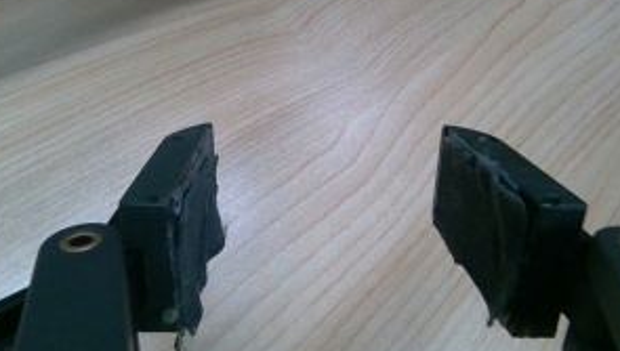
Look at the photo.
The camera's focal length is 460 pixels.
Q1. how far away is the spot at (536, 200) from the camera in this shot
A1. approx. 2.8 inches

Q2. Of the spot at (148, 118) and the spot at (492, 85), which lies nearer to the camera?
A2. the spot at (148, 118)

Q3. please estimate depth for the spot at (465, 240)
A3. approx. 3.7 inches

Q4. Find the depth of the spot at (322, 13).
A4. approx. 8.2 inches

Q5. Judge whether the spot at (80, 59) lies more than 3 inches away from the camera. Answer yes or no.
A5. yes

